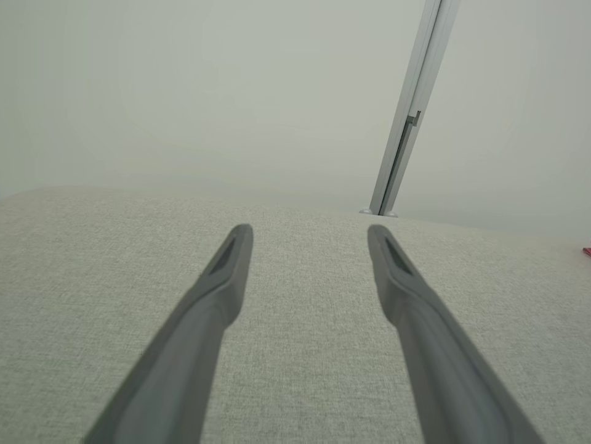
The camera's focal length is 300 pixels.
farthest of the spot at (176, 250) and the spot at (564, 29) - the spot at (564, 29)
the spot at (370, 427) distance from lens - 8 in
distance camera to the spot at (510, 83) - 25 in
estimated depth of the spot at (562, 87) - 25 in
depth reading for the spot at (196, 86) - 26 in
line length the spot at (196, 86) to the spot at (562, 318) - 29 in
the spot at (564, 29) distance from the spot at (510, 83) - 6 in
